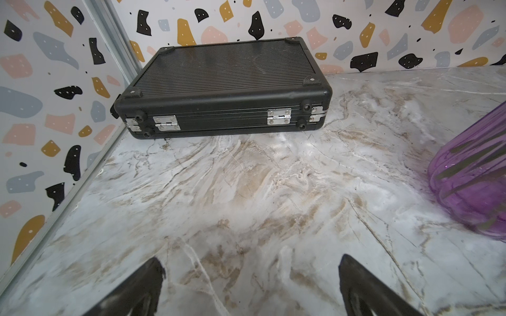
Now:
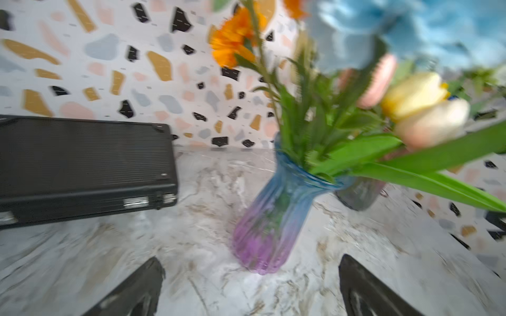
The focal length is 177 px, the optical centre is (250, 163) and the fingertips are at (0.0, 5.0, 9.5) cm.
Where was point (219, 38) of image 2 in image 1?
out of view
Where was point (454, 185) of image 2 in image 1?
out of view
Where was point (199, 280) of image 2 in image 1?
[377, 224]
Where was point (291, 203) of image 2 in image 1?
out of view
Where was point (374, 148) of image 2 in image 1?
out of view
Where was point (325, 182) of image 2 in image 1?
out of view
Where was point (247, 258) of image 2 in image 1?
[468, 212]
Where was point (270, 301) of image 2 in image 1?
out of view
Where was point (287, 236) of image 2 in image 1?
out of view
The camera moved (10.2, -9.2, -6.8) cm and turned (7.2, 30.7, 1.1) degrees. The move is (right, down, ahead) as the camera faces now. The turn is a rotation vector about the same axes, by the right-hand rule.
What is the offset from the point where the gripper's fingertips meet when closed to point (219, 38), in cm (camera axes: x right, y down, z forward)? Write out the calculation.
Same point in image 1: out of view, so can't triangulate
Depth by eye ≈ 17.2 cm
Right of the camera ≈ -3.0 cm
Down from the camera ≈ -11.5 cm
Offset = (right, down, depth) - fingertips = (-3.0, -11.5, 17.2) - (0.0, 5.0, 9.5) = (-3.0, -16.5, 7.7) cm
Between the fingers? no
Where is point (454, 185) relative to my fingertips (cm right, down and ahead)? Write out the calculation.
Same point in image 1: out of view, so can't triangulate
Depth by eye ≈ 13.1 cm
Right of the camera ≈ 15.2 cm
Down from the camera ≈ 1.4 cm
Offset = (right, down, depth) - fingertips = (15.2, 1.4, 13.1) - (0.0, 5.0, 9.5) = (15.2, -3.6, 3.6) cm
Between the fingers? no
